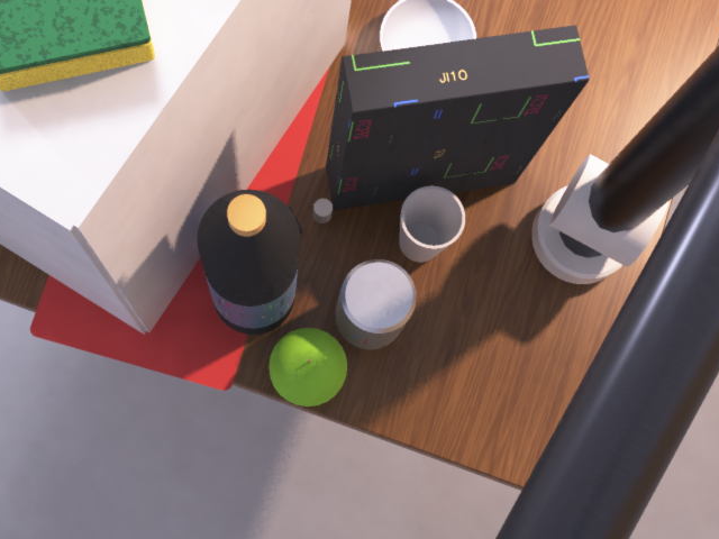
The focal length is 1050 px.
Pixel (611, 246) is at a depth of 104 centimeters.
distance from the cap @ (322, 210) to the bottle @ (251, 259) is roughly 27 centimeters
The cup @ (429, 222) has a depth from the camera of 114 centimeters.
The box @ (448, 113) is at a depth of 92 centimeters.
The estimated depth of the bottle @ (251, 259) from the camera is 86 centimeters.
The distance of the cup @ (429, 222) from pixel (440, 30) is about 23 centimeters.
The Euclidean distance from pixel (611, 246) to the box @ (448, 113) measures 24 centimeters.
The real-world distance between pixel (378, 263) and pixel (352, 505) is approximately 104 centimeters.
